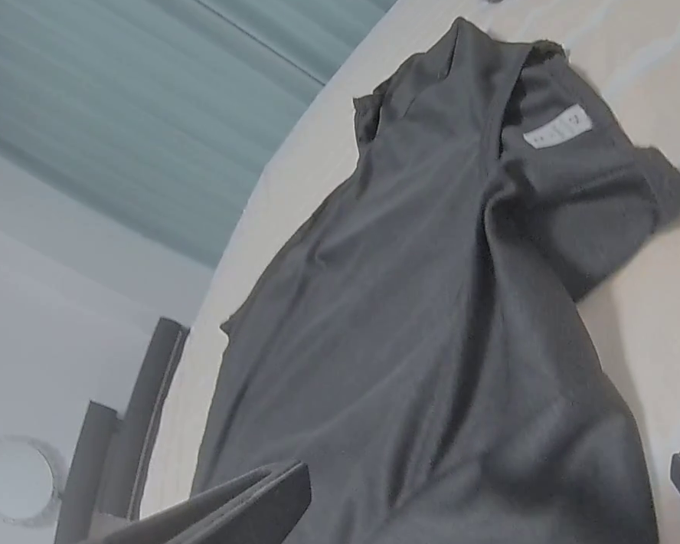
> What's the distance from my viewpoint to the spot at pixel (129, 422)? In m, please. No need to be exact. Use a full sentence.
From where the picture was taken, the spot at pixel (129, 422) is about 2.19 m away.
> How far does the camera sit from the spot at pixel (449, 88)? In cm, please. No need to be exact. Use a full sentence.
The spot at pixel (449, 88) appears at a camera distance of 28 cm.
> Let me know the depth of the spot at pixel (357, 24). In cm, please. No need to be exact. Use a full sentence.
The camera sees the spot at pixel (357, 24) at a depth of 146 cm.
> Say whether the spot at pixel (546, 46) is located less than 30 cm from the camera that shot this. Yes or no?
yes
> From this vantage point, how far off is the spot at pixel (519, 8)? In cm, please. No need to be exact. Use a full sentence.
From where the picture was taken, the spot at pixel (519, 8) is about 28 cm away.
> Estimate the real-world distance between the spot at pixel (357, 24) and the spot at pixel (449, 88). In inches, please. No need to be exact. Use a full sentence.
Measured in 3D, the distance from the spot at pixel (357, 24) to the spot at pixel (449, 88) is 57 in.
